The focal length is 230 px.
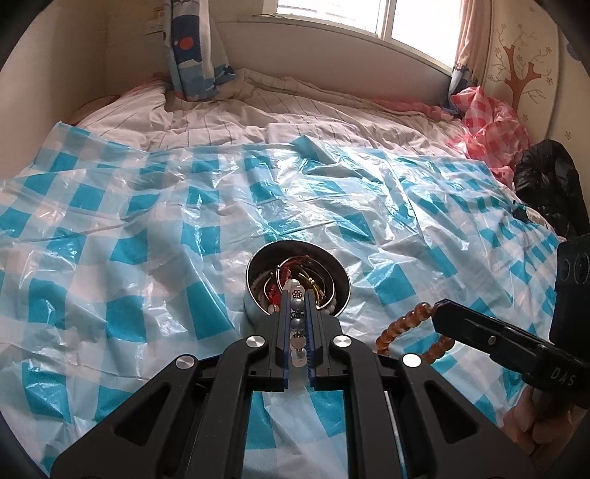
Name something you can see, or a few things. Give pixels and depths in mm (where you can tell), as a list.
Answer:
- round metal tin [258,310]: 178 mm
- black bag [546,188]
- plastic sheet [148,240]: 257 mm
- blue patterned pillow [195,52]
- pink checked bag [487,122]
- amber beads [402,324]: 134 mm

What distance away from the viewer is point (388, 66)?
0.86 m

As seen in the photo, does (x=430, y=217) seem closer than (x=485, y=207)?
Yes

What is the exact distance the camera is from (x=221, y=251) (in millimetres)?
265

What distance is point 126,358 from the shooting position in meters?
0.15

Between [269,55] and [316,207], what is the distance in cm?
86.7

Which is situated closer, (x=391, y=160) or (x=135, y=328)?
(x=135, y=328)

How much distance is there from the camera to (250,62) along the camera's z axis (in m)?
0.76

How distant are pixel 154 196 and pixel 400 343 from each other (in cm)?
41.6

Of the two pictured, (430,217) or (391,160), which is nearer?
(430,217)

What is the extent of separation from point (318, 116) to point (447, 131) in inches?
28.96

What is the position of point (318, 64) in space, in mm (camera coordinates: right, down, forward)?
(115, -813, 817)

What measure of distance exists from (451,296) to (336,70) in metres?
1.07

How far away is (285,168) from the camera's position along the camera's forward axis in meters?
0.45

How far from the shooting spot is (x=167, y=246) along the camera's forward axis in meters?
0.24

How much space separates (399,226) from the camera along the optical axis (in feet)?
1.12

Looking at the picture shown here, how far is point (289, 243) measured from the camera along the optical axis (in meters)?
0.24

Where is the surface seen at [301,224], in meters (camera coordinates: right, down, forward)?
(0.012, -0.022, 0.323)
